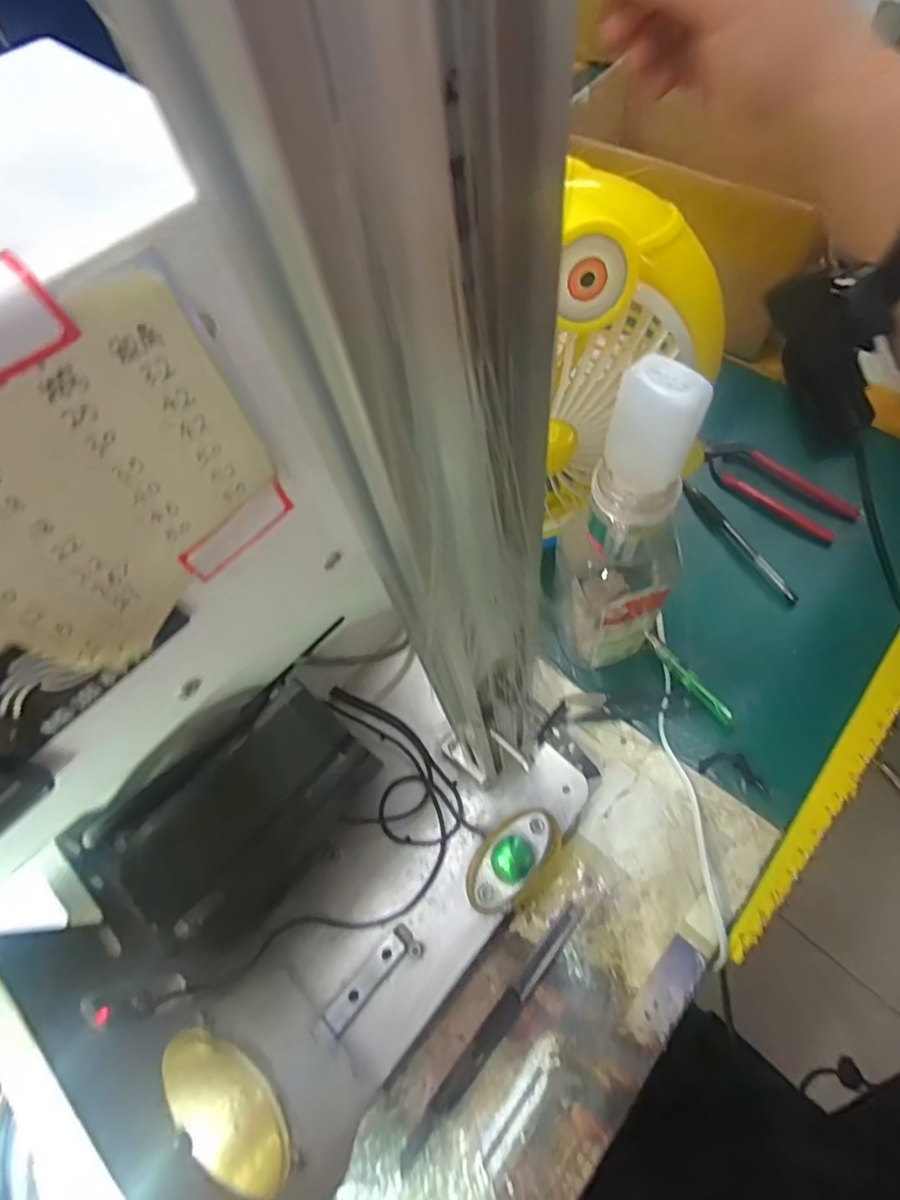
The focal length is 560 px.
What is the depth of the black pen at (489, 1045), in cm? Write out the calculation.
Opposite edges: (581, 908), (400, 1160)
Actual size across the view ≈ 17.2 cm
Size in pixels = √((581 − 400)² + (1160 − 908)²) = 310 px
Depth = focal length × actual size / size in pixels = 560 × 17.2 / 310 = 31.1 cm
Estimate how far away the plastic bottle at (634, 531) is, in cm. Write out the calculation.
Opposite edges: (657, 355), (596, 668)
Actual size across the view ≈ 18.0 cm
Size in pixels = √((657 − 596)² + (668 − 355)²) = 319 px
Depth = focal length × actual size / size in pixels = 560 × 18.0 / 319 = 31.6 cm
